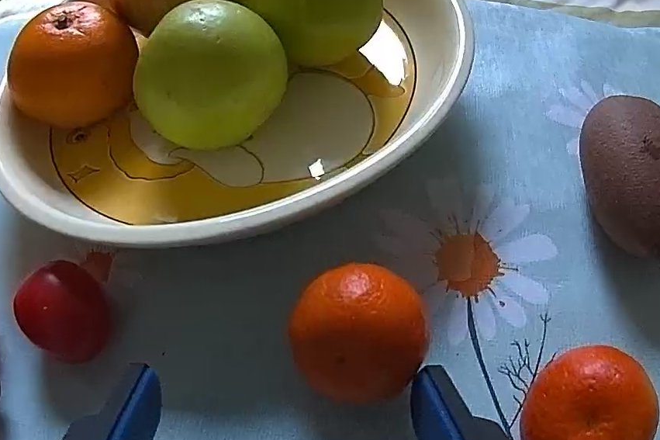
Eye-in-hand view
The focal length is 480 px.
To move the view from the brown kiwi-like fruit at (640,176) over to the small mandarin at (357,331), should the frame pan left or right?
Left.
With left and right reversed by mistake, which of the brown kiwi-like fruit at (640,176) or the small mandarin at (357,331) would be picked as 'the one on the left'?
The brown kiwi-like fruit.
Scanning this photo from top to bottom, which of the small mandarin at (357,331) or the brown kiwi-like fruit at (640,176) do you reach last?
The small mandarin.
